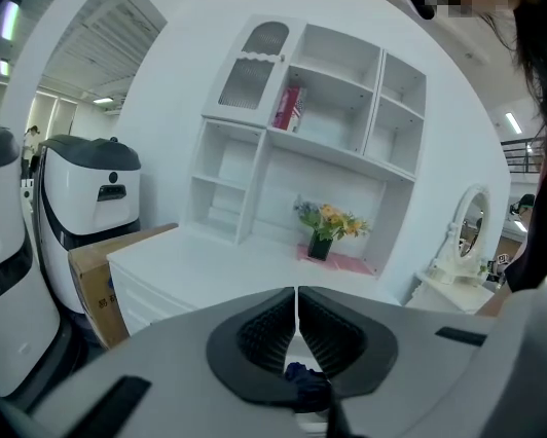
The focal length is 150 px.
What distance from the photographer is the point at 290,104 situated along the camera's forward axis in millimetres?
598

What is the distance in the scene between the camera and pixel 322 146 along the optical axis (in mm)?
580

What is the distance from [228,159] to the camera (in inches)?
33.09

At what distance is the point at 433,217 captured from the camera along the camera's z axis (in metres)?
0.756

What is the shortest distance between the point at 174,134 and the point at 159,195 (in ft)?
1.373

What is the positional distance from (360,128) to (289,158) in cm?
39.3

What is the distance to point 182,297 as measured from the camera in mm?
327

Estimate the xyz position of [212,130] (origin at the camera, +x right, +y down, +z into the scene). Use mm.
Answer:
(-291, -407, 643)

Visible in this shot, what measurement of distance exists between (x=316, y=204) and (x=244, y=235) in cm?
41.3

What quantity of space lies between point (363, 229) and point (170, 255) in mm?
726

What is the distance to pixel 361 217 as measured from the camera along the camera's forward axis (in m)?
0.815

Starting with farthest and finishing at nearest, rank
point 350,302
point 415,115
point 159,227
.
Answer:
1. point 159,227
2. point 415,115
3. point 350,302

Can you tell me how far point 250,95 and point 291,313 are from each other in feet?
2.431

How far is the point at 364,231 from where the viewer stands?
1.916 feet

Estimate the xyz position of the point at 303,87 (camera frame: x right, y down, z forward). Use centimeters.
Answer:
(13.6, -66.2, 62.5)

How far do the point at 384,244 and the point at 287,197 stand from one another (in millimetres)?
575

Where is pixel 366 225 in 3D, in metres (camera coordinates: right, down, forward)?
(0.388, 0.030, 0.578)

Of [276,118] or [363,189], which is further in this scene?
[363,189]

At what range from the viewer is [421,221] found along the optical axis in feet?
2.536

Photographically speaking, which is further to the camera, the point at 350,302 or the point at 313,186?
the point at 313,186

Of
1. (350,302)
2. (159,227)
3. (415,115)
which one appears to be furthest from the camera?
(159,227)

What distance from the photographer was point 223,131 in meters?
0.686

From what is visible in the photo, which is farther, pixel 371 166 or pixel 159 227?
pixel 159 227
